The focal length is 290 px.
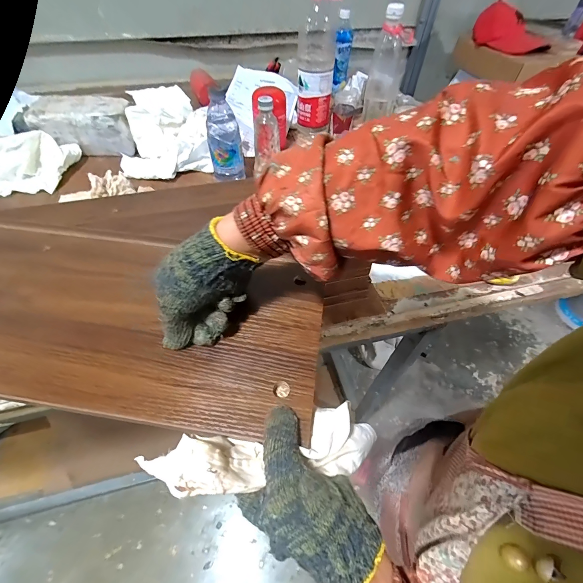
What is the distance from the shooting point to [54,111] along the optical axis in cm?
67.1

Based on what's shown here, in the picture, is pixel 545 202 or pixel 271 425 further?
pixel 271 425

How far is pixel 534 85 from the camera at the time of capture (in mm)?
171

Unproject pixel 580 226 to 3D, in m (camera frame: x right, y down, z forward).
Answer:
(0.143, -0.032, 0.144)

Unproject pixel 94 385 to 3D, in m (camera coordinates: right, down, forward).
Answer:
(-0.172, 0.082, 0.255)

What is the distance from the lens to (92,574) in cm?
86.4

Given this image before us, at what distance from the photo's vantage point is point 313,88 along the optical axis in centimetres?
70.3

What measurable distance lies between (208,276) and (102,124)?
0.701 m

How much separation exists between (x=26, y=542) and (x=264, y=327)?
4.073 ft

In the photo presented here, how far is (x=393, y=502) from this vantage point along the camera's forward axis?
0.421 metres

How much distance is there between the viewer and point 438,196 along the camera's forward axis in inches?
7.25

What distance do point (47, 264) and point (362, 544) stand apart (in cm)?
41.3

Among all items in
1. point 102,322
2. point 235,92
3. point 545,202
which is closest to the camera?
point 545,202

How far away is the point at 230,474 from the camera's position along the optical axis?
0.203m

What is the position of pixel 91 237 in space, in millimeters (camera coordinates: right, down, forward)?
(-254, -68, 369)

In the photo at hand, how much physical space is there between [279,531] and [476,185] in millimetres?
248

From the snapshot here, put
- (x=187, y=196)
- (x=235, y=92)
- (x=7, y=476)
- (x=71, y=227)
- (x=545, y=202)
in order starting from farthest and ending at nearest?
(x=7, y=476)
(x=235, y=92)
(x=187, y=196)
(x=71, y=227)
(x=545, y=202)

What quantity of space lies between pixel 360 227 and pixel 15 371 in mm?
322

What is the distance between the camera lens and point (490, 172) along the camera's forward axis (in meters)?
0.156

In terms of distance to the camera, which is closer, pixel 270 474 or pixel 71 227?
pixel 270 474

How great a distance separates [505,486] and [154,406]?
0.256m

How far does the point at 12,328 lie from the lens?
0.946 feet

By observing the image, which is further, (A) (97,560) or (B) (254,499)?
(A) (97,560)
